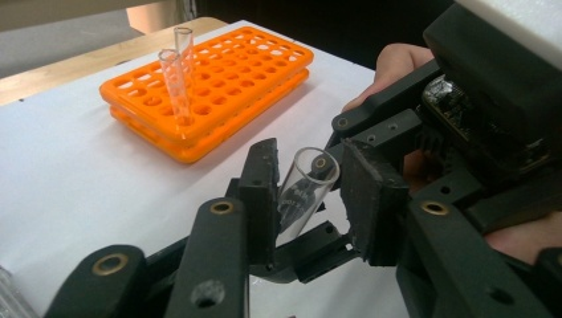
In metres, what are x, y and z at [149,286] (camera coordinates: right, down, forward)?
(-0.029, 0.028, 0.063)

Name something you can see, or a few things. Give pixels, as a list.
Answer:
- clear glass tube [305, 187]

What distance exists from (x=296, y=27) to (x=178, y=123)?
1.08 metres

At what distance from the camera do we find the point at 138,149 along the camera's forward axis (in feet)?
0.97

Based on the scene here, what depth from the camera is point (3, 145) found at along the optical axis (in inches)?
11.05

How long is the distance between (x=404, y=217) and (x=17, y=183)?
318 mm

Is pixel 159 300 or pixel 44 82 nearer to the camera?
pixel 159 300

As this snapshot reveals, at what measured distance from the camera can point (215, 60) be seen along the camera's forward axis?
348 millimetres

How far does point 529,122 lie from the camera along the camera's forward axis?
0.236 feet

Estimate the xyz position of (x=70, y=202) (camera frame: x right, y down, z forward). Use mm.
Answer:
(-180, 37, 245)

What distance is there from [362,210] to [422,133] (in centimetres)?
5.6

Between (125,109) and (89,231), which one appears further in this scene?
(125,109)

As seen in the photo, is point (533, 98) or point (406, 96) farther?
point (406, 96)

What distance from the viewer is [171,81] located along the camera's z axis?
221 mm

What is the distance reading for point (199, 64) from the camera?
1.141 feet

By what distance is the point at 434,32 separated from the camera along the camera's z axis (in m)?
0.09

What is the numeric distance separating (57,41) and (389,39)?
193.2cm

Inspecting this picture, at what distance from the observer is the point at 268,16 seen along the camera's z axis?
4.120 ft
